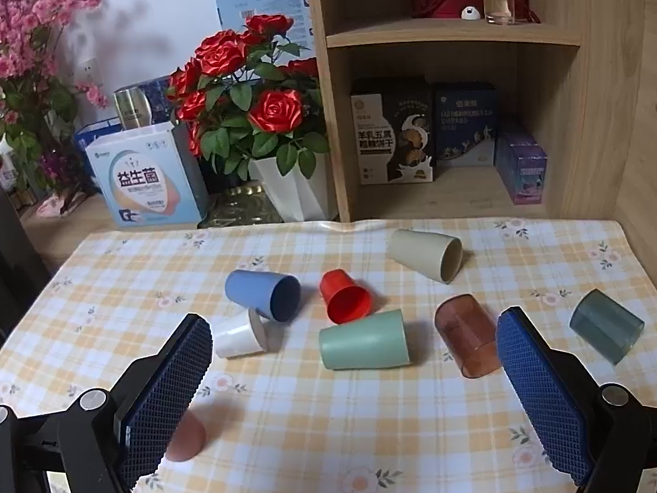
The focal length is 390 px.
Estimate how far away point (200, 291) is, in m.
0.614
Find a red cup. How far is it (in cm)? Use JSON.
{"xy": [347, 302], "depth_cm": 53.5}
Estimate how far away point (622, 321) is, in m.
0.383
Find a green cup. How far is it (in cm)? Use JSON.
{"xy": [372, 341], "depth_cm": 43.2}
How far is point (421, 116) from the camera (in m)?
0.796
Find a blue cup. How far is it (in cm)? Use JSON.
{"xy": [270, 293], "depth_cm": 50.4}
